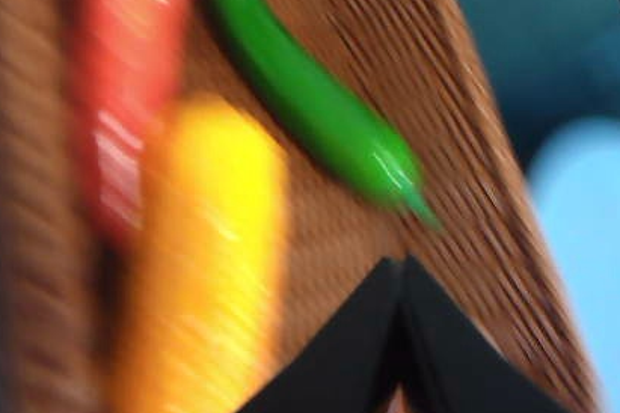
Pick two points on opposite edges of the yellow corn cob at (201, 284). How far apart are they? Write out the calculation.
Physical span ≈ 4.7 cm
Endpoints: (129, 276), (276, 294)
Span in the image = √((276 − 129)² + (294 − 276)²) = 148 px
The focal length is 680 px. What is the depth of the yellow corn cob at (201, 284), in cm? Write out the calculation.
Distance = focal length × physical span / span in the image = 680 × 4.7 / 148 = 21.6 cm
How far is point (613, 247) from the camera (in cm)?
41.7
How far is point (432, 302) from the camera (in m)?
0.105
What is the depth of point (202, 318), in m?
0.208
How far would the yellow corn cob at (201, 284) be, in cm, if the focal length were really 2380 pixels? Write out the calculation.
Distance = focal length × physical span / span in the image = 2380 × 4.7 / 148 = 75.6 cm
